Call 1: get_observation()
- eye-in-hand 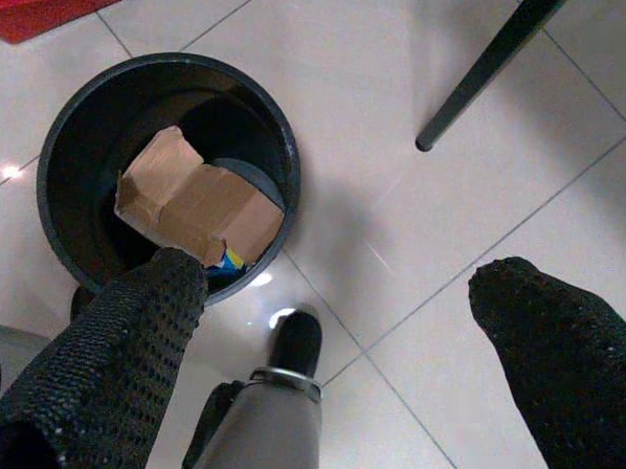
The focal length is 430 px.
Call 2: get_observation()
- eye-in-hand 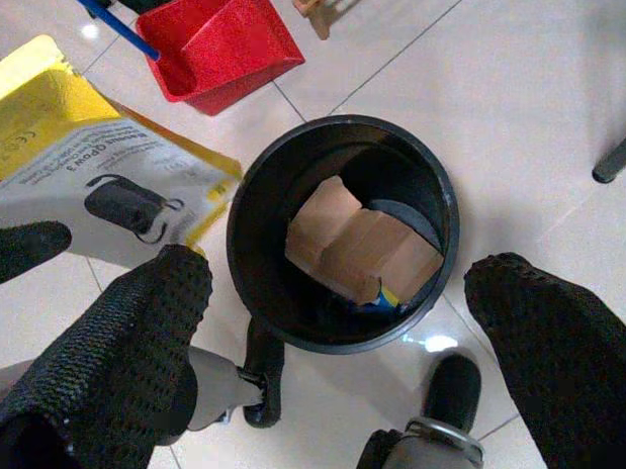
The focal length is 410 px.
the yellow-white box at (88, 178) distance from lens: 21.4 cm
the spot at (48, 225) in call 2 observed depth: 19.0 cm
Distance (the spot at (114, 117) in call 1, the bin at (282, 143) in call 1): 19.0 cm
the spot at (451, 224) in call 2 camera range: 38.8 cm
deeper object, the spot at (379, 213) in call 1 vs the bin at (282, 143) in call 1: the spot at (379, 213) in call 1
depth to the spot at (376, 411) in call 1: 60.0 cm
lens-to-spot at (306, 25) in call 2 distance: 74.1 cm
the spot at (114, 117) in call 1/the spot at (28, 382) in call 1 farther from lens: the spot at (114, 117) in call 1
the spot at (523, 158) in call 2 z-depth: 58.0 cm
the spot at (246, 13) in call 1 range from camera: 65.2 cm
